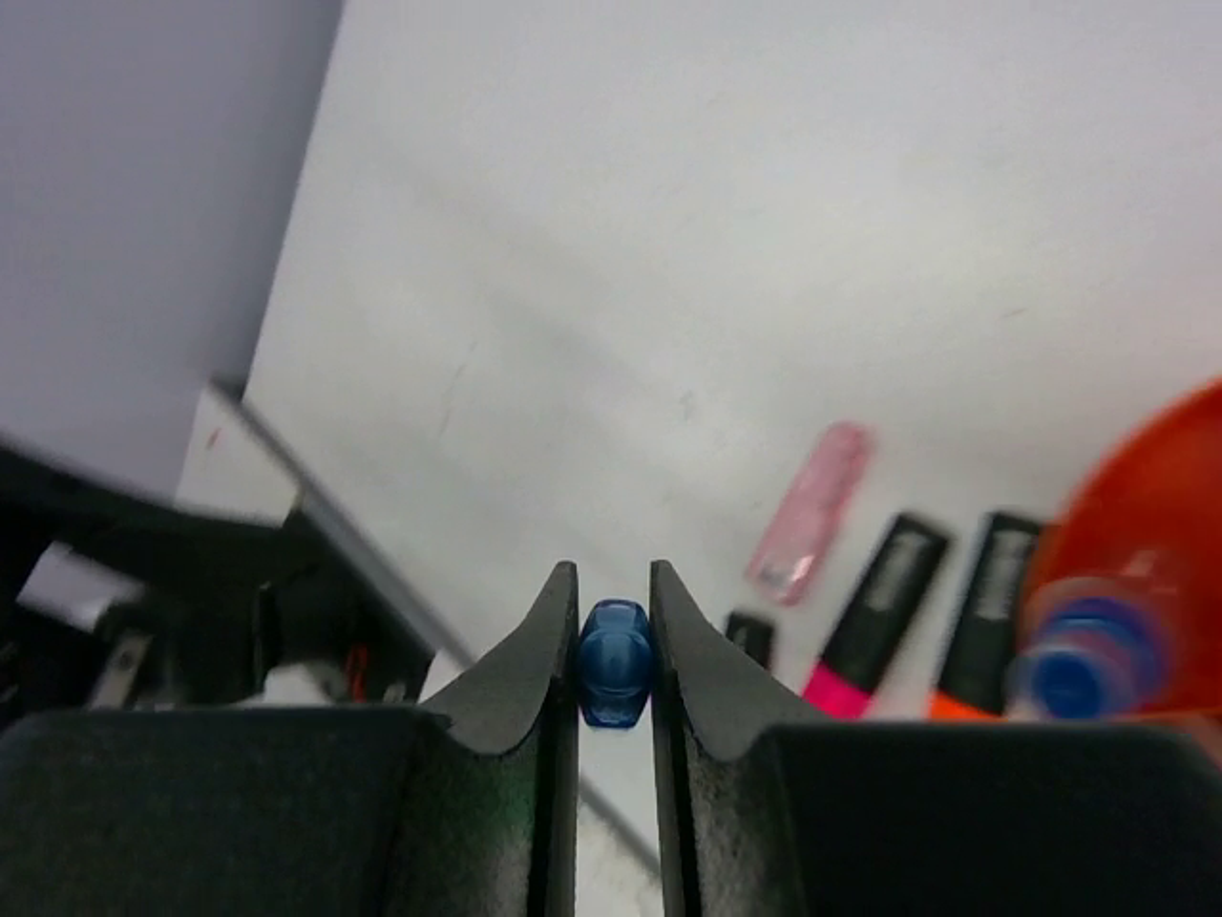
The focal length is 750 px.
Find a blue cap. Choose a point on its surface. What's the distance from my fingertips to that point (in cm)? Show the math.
Where the fingertips would meet: at (619, 561), depth: about 14.9 cm
Blue cap: at (613, 650), depth: about 11.0 cm
Ahead = object depth - fingertip depth = 11.0 - 14.9 = -3.9 cm
Right of the fingertips: about 0.0 cm
Down from the fingertips: about 0.8 cm
Total distance = sqrt(ahead^2 + right^2 + down^2) = sqrt((-3.9)^2 + 0.0^2 + 0.8^2) = 4.0 cm
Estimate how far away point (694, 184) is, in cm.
36.8
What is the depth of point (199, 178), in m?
0.60
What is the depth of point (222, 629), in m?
0.44
